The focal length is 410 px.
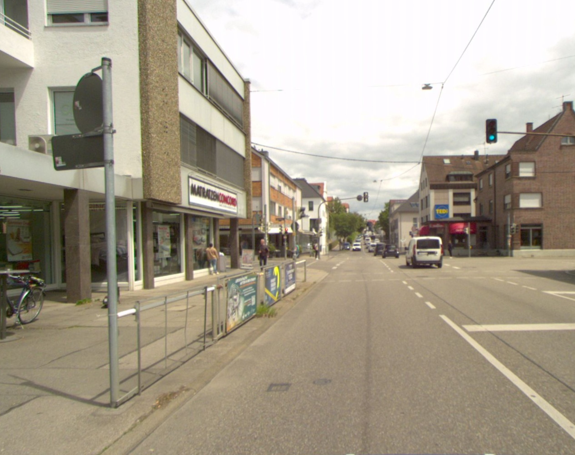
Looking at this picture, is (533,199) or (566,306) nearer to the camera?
(566,306)

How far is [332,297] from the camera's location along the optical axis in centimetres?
1273

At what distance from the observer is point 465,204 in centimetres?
5794

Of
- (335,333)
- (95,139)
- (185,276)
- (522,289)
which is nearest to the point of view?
(95,139)

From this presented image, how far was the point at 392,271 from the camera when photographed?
875 inches

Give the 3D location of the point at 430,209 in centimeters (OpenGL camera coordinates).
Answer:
(2247, 270, -6100)

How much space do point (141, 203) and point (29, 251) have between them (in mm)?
3370

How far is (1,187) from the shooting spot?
992cm

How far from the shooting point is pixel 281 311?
10.4 m

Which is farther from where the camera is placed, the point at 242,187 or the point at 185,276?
the point at 242,187

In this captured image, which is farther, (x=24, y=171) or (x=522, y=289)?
(x=522, y=289)

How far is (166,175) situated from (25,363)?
29.0 feet

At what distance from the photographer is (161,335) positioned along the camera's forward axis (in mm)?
7963

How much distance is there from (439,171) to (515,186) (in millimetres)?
25603

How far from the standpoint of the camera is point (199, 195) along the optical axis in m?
17.6

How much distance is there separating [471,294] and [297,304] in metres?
5.21

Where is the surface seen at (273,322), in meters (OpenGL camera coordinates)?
(-0.22, -2.01, -8.79)

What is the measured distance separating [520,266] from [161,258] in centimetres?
2009

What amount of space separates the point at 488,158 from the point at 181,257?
59073mm

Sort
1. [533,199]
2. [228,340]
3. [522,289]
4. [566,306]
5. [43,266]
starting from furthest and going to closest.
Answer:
[533,199] > [43,266] > [522,289] > [566,306] > [228,340]

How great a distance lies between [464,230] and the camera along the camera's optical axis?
42512mm

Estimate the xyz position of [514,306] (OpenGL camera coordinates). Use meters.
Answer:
(5.56, -1.92, -9.17)

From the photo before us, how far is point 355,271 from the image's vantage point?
2383 cm
